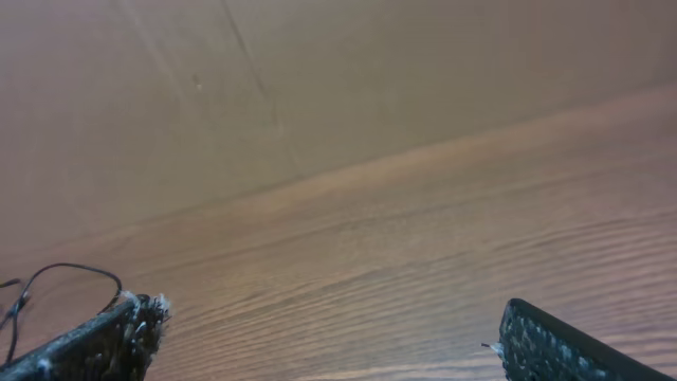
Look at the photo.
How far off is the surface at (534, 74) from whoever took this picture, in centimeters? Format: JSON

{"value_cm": 54.4}

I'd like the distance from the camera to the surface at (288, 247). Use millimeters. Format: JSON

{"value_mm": 517}

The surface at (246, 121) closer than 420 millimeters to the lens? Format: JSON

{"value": false}

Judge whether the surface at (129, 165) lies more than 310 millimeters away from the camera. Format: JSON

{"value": true}

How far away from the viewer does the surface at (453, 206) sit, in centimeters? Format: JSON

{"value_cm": 47.1}

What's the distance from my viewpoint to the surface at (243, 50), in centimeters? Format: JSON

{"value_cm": 52.9}

